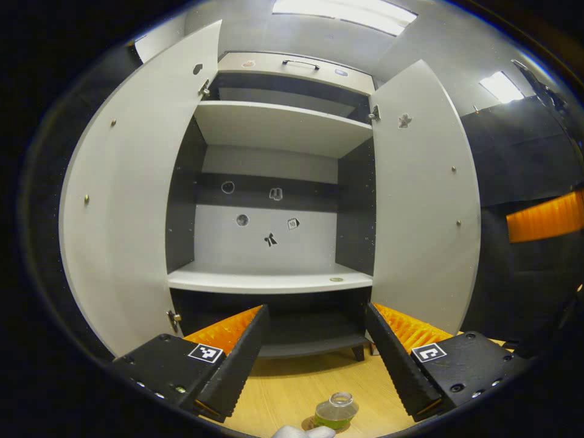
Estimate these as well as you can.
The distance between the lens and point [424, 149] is 11.7 in.
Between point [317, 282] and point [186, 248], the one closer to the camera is point [317, 282].
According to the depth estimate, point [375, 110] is 17.8 in from the camera.
